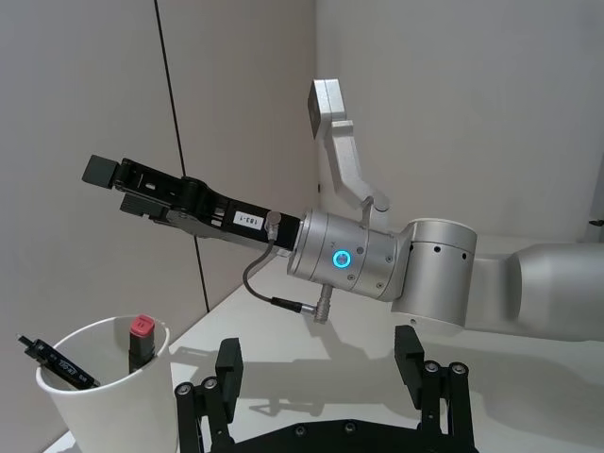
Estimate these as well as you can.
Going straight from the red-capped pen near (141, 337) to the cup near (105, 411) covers 5.7 cm.
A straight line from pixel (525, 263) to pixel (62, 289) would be 38.2 cm long.
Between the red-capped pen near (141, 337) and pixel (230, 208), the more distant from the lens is pixel (230, 208).
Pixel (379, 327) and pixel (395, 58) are 47.4 cm apart.
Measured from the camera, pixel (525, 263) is 27.9 cm away.
